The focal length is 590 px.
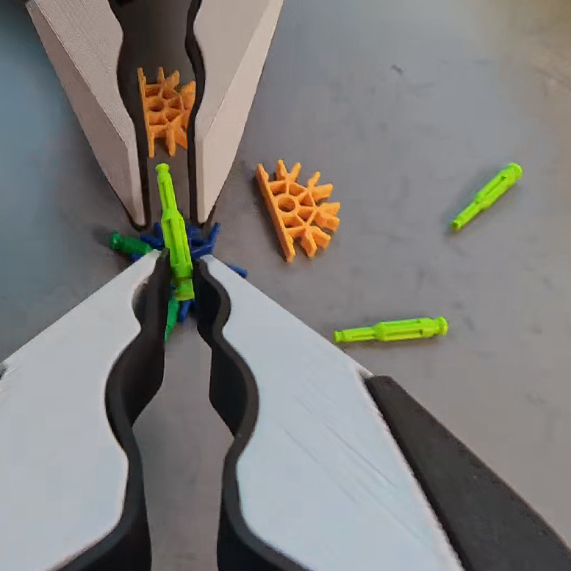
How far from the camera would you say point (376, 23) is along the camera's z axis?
26.8 centimetres

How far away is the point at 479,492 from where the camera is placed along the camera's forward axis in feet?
0.264

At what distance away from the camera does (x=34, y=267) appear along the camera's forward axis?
0.186 metres

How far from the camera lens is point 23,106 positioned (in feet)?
0.700

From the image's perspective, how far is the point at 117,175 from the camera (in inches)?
6.41

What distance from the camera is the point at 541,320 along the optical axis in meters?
0.217

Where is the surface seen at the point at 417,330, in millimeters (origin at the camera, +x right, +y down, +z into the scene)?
(40, 15, 199)

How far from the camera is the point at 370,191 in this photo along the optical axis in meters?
0.227

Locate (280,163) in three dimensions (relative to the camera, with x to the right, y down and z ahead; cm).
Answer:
(-0.4, -4.3, 21.7)

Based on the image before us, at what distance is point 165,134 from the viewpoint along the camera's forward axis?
215 millimetres

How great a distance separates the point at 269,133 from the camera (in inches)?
9.06
